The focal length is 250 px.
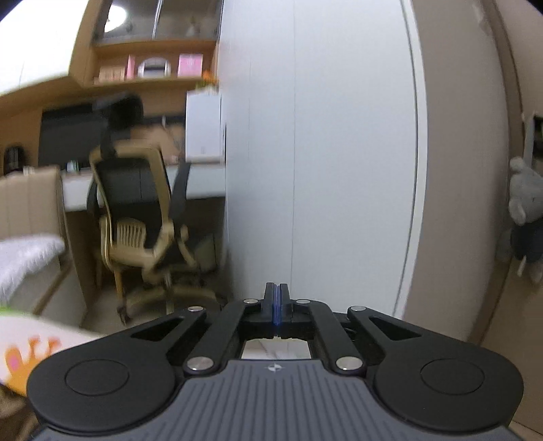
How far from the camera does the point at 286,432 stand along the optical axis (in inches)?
1.41

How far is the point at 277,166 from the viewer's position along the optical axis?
74.2 centimetres

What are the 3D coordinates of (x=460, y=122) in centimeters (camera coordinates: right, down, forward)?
(32.6, -19.1, 33.0)

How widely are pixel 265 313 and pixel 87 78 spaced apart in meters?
1.83

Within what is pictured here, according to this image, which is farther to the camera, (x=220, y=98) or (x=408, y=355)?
(x=220, y=98)

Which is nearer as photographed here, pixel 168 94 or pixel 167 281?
pixel 167 281

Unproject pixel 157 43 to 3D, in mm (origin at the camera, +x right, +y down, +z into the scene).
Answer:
(-783, -1250, 1216)

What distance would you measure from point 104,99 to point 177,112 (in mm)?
540

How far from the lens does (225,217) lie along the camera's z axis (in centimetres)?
136.0

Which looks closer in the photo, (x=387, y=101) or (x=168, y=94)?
(x=387, y=101)

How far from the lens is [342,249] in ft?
1.66

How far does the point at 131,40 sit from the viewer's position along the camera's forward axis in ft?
3.64

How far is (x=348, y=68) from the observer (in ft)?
1.32

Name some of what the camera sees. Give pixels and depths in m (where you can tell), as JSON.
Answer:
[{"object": "white wardrobe", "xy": [322, 153], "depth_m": 0.527}, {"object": "hanging grey plush toy", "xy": [526, 217]}]

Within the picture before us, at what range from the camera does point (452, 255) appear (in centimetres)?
39.7

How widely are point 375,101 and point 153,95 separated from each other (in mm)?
1619

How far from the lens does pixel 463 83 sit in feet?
1.06

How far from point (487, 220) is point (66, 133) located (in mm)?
2018
